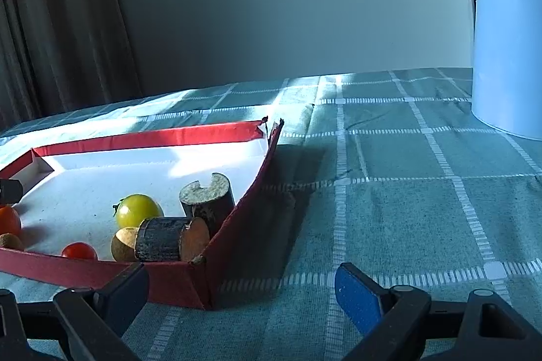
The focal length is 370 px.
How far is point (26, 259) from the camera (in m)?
0.22
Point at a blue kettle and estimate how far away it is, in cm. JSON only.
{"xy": [529, 36], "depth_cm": 25.5}
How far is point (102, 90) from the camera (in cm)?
129.2
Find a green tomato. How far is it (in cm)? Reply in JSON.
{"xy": [133, 209], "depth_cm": 24.7}
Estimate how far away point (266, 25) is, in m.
1.09
